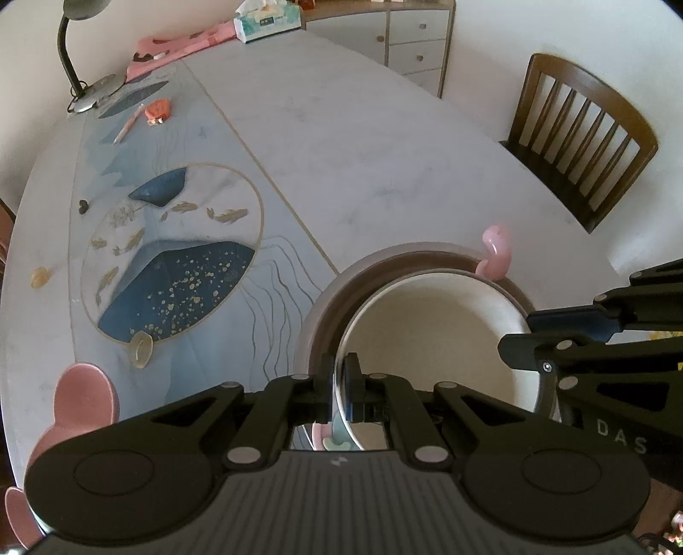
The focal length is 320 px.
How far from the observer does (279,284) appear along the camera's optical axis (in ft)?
0.959

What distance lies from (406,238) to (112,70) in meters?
1.138

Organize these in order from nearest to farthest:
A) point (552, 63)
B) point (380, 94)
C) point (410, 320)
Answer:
point (410, 320) → point (380, 94) → point (552, 63)

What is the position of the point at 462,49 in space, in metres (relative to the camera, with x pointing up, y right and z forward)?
(0.901, 0.477, 0.910)

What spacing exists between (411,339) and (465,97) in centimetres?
128.1

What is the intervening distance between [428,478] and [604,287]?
366 millimetres

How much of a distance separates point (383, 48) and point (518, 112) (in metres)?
0.494

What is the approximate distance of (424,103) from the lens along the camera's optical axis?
1.421 ft

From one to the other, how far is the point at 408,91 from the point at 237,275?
409 mm

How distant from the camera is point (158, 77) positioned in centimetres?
59.1

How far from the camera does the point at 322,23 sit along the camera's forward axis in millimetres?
684

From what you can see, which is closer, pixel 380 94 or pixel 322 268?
pixel 322 268

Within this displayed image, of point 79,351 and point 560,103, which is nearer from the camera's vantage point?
point 79,351

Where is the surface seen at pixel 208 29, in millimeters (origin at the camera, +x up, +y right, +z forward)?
(836, -423, 733)

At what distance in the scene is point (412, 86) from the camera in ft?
1.515

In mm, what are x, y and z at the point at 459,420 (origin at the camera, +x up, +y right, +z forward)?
(-35, 31, 73)

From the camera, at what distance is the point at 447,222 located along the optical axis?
1.047ft

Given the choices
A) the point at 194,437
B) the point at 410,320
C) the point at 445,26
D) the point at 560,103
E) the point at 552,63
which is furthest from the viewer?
the point at 445,26

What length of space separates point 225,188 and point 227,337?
0.188 metres

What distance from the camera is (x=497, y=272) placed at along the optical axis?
0.195 meters

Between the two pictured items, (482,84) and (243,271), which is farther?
(482,84)

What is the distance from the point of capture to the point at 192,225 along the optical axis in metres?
0.333

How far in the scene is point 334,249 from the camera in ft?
1.012
